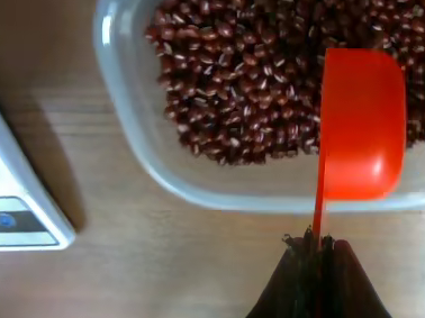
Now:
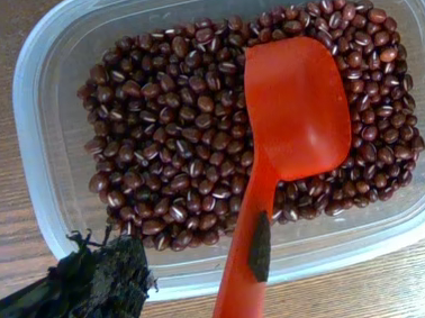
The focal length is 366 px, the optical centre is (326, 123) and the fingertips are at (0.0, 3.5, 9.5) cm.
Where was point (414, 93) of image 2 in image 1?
out of view
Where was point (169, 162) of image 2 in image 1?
[226, 100]
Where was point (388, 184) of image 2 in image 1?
[412, 137]
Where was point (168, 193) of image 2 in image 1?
[225, 124]
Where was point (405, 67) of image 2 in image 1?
out of view
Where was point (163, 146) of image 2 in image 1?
[221, 87]
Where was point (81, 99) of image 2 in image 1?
[147, 36]
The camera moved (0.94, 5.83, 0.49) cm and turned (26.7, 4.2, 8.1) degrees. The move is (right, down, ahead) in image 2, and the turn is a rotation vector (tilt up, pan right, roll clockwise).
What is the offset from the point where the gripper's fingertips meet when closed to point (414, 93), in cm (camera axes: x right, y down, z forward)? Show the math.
Same point in image 1: out of view, so can't triangulate
Depth ≈ 15.7 cm
Right of the camera = (x − centre x) × depth / focal length = (414 − 326) × 15.7 / 366 = 3.8 cm
Down from the camera = (y − centre y) × depth / focal length = (93 − 123) × 15.7 / 366 = -1.3 cm
From the fingertips = (right, down, depth) − fingertips = (3.8, -1.3, 15.7) − (0.0, 3.5, 9.5) = (3.8, -4.8, 6.2) cm
Is that point where the fingertips would close? no
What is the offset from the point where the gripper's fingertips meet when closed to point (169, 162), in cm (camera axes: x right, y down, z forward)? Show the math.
Same point in image 1: (226, 100)
Lens distortion: small
Without the rotation = (226, 100) rotated by (-26.7, -4.2, -8.1) degrees = (196, 299)
Shift in y = 299 − 162 = 137 px
Pixels from centre = 299 − 123 = 176 px
Depth = (focal length × move down − pixels from centre × move ahead) / shift = (366 × 5.83 − 176 × 0.49) / 137 = (2133.78 − 86.24) / 137 = 2047.54 / 137 = 14.9 cm
Right of the camera = (x − centre x) × depth / focal length = (169 − 326) × 14.9 / 366 = -6.4 cm
Down from the camera = (y − centre y) × depth / focal length = (162 − 123) × 14.9 / 366 = 1.6 cm
From the fingertips = (right, down, depth) − fingertips = (-6.4, 1.6, 14.9) − (0.0, 3.5, 9.5) = (-6.4, -1.9, 5.4) cm
Is that point where the fingertips would close? no
